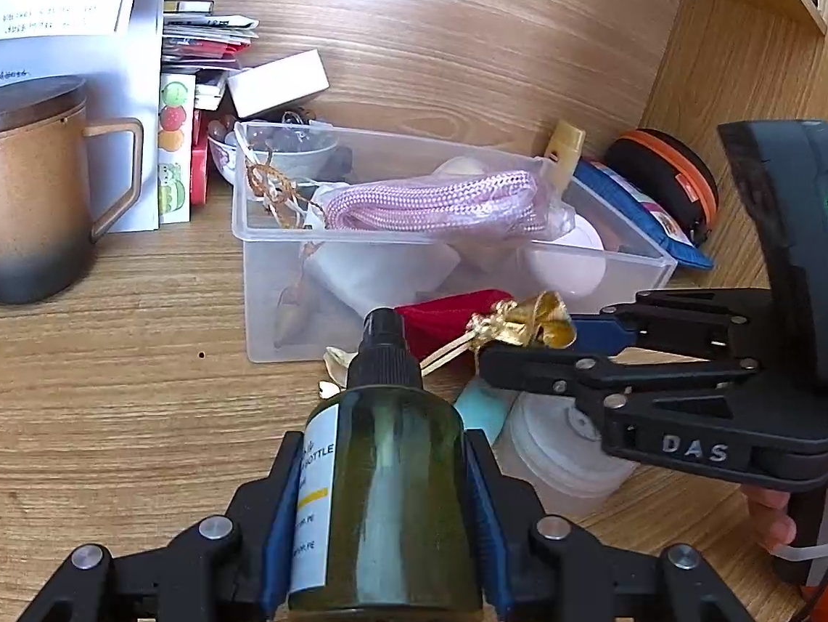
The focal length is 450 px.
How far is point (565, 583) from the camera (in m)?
0.060
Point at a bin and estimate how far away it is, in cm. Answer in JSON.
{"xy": [279, 290], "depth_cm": 18.4}
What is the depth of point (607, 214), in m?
0.292
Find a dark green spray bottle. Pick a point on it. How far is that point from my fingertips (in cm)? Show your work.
Where the fingertips would meet: at (385, 447), depth ≈ 13.1 cm
Dark green spray bottle: at (387, 501), depth ≈ 8.3 cm
Ahead = object depth − fingertip depth = 8.3 − 13.1 = -4.8 cm
Right of the fingertips ≈ 0.0 cm
Down from the fingertips ≈ -0.2 cm
Total distance = √(ahead² + right² + down²) = √((-4.8)² + 0.0² + (-0.2)²) = 4.8 cm
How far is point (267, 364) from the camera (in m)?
0.211
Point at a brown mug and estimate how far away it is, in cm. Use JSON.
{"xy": [17, 188], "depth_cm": 15.6}
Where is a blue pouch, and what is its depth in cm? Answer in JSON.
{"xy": [641, 210], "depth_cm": 38.6}
